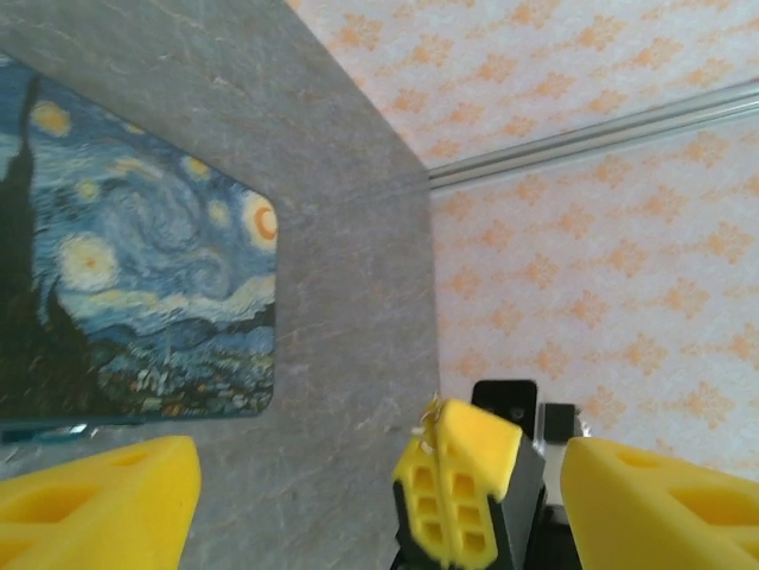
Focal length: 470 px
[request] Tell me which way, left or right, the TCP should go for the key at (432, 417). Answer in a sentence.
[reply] Relative to the end effector, the key at (432, 417) falls on the right.
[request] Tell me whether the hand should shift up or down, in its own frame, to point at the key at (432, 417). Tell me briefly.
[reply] You'd move down.
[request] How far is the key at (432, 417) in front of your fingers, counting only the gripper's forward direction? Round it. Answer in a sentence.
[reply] The axial distance from the jaws to the key at (432, 417) is 0.08 m.
